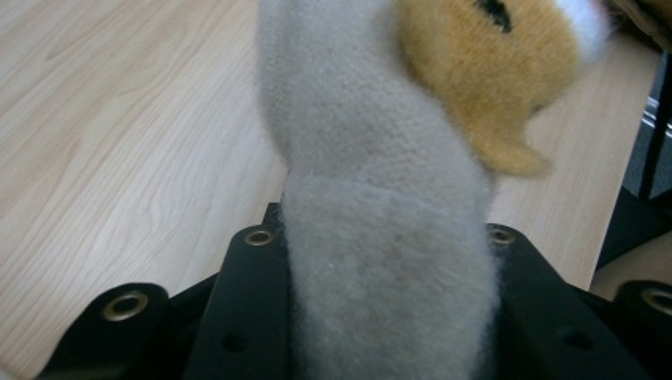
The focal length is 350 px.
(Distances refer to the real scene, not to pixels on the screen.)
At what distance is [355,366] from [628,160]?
12.12 inches

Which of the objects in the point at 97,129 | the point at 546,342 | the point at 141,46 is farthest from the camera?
the point at 141,46

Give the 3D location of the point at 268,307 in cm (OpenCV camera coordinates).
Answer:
(-1.2, 2.1, 6.0)

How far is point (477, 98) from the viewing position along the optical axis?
0.068 m

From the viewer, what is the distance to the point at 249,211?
0.758 feet

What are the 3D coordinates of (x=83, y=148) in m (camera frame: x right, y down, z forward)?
(-0.174, -0.029, 0.235)

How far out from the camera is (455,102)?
0.221 ft

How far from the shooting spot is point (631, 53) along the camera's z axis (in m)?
0.298

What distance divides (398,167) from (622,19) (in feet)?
1.240

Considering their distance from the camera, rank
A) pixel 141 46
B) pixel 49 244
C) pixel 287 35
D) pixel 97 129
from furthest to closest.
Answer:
1. pixel 141 46
2. pixel 97 129
3. pixel 49 244
4. pixel 287 35

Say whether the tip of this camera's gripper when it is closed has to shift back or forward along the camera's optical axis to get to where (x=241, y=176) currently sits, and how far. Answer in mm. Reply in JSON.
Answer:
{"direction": "forward", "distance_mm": 126}

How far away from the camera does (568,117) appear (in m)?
0.273

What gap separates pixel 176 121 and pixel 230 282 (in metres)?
0.213

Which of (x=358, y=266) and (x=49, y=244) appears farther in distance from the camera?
(x=49, y=244)

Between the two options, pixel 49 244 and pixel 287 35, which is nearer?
pixel 287 35

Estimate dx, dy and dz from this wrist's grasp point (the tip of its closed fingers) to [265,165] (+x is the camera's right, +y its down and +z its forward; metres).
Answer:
(-0.059, -0.019, 0.130)

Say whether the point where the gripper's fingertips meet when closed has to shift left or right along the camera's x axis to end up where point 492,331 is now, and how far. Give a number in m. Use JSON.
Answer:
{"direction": "right", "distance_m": 0.019}

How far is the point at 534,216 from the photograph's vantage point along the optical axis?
0.808 feet

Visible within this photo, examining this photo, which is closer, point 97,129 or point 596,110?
point 97,129

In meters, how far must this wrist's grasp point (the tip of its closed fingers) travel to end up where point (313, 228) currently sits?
0.047

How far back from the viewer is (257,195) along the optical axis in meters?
0.234

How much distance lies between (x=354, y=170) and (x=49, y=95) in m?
0.281

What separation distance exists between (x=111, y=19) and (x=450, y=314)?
0.323 meters

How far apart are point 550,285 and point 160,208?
0.740ft

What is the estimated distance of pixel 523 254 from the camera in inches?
2.96

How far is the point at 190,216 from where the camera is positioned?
22.7 cm

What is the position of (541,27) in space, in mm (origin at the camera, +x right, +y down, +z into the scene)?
(39, -31, 65)
